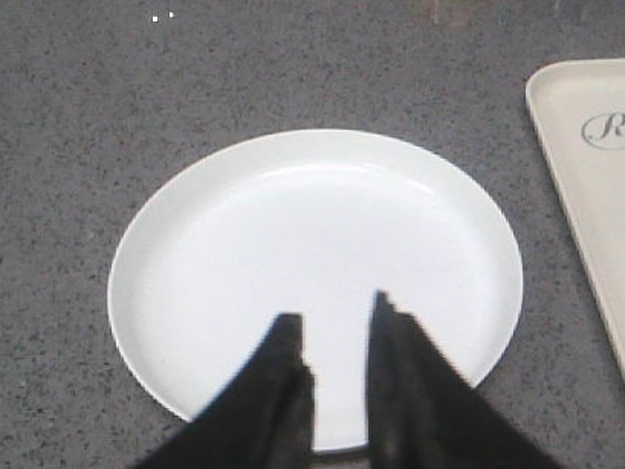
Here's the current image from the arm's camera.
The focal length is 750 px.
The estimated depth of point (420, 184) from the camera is 15.2 inches.
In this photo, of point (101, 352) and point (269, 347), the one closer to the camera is point (269, 347).
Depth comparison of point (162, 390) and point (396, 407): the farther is point (162, 390).
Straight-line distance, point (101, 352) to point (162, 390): 1.9 inches.
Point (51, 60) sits 19.8 inches from the camera.
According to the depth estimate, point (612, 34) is 19.0 inches from the camera.
